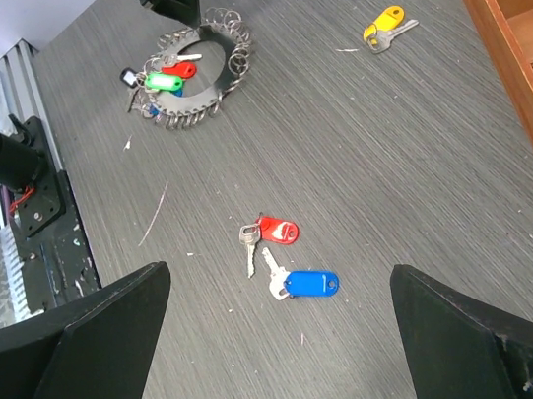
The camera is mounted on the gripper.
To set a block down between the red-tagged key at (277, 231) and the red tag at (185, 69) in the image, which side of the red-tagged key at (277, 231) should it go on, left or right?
Left.
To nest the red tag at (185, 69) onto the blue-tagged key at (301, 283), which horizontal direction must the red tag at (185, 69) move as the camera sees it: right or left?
Right.
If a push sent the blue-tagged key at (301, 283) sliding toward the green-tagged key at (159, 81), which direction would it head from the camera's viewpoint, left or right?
Left.
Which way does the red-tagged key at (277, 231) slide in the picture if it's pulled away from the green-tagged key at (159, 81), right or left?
Right.
